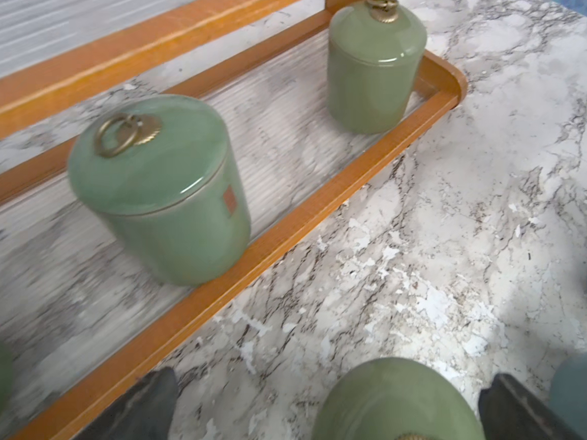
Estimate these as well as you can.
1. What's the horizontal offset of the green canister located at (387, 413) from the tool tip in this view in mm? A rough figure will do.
Right by 25 millimeters
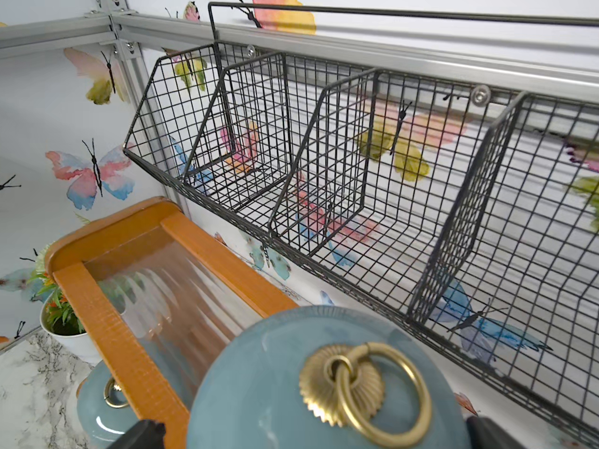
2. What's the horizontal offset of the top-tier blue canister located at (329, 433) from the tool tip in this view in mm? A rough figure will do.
Right by 5 millimeters
